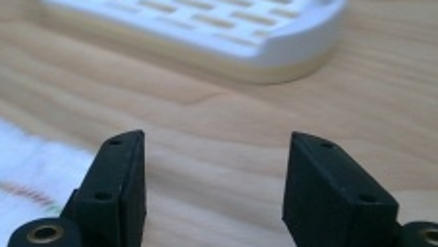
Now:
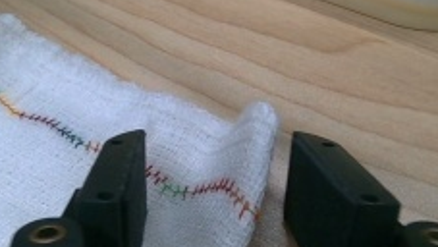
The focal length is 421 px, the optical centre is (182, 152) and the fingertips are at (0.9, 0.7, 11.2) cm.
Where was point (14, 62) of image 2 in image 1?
out of view
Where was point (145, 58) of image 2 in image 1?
[51, 116]
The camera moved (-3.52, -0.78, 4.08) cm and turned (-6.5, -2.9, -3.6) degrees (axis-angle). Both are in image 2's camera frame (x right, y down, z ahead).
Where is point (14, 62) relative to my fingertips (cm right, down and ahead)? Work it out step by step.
In image 1: out of view, so can't triangulate
Depth by eye ≈ 14.8 cm
Right of the camera = (x − centre x) × depth ÷ focal length = (14 − 182) × 14.8 ÷ 421 = -5.9 cm
Down from the camera = (y − centre y) × depth ÷ focal length = (62 − 152) × 14.8 ÷ 421 = -3.2 cm
Offset = (right, down, depth) − fingertips = (-5.9, -3.2, 14.8) − (0.9, 0.7, 11.2) = (-6.8, -3.9, 3.6) cm
Would closing now pinch that exact spot? no
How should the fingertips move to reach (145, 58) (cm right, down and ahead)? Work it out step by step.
In image 1: (51, 116)
Lens distortion: small
Corrected for the turn = (51, 116) rotated by (6.5, 2.9, 3.6) degrees = (76, 61)
Shift in x = 76 − 145 = -69 px
Pixels from centre = 76 − 182 = -106 px
Depth = (focal length × move right − pixels from centre × move ahead) ÷ shift = (421 × (-3.52) − (-106) × 4.08) ÷ (-69) = (-1481.92 − (-432.48)) ÷ (-69) = -1049.44 ÷ (-69) = 15.2 cm
Right of the camera = (x − centre x) × depth ÷ focal length = (145 − 182) × 15.2 ÷ 421 = -1.3 cm
Down from the camera = (y − centre y) × depth ÷ focal length = (58 − 152) × 15.2 ÷ 421 = -3.4 cm
Offset = (right, down, depth) − fingertips = (-1.3, -3.4, 15.2) − (0.9, 0.7, 11.2) = (-2.2, -4.1, 4.0) cm
Would closing now pinch that exact spot? no
